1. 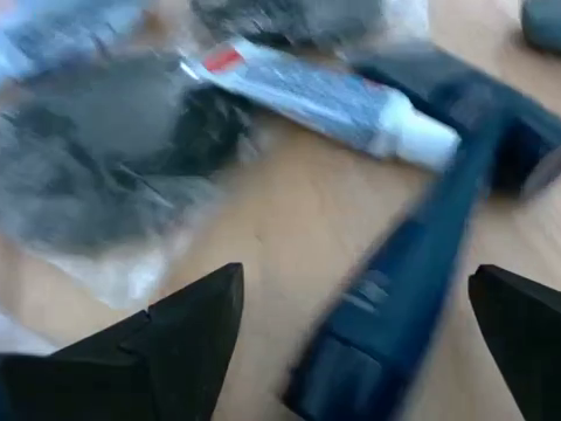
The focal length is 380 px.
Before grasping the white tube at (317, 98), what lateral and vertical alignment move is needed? left 1.1 cm; up 4.6 cm
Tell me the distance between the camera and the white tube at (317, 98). 13.7 cm
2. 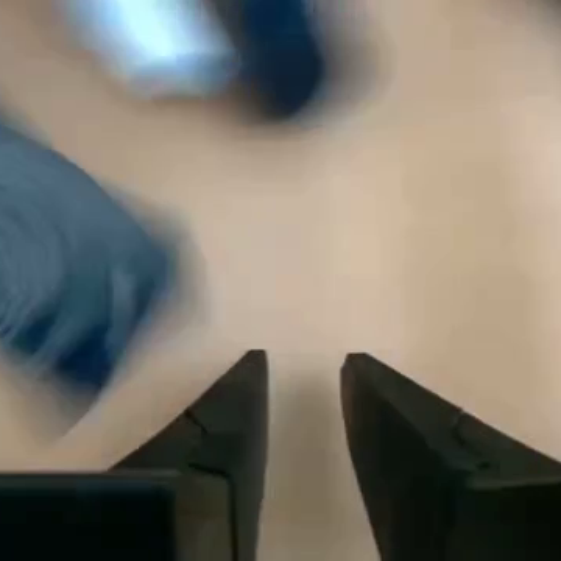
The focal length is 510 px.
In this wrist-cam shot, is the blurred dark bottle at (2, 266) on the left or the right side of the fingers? left
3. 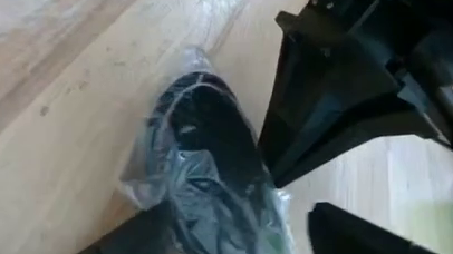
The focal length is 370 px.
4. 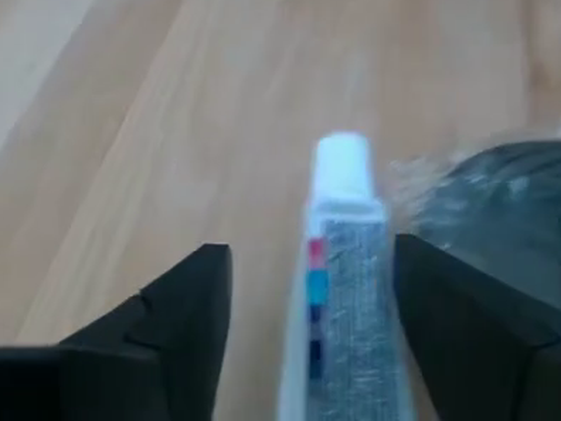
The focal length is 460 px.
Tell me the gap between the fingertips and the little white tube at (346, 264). 1.0 cm
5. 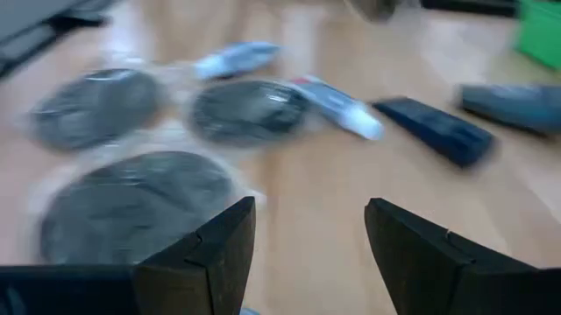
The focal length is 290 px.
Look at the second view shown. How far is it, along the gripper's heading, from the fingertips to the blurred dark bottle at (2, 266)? 1.6 cm
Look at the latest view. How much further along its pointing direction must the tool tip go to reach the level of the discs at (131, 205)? 4.3 cm
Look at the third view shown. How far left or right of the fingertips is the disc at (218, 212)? left 0.6 cm
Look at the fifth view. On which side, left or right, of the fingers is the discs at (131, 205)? left
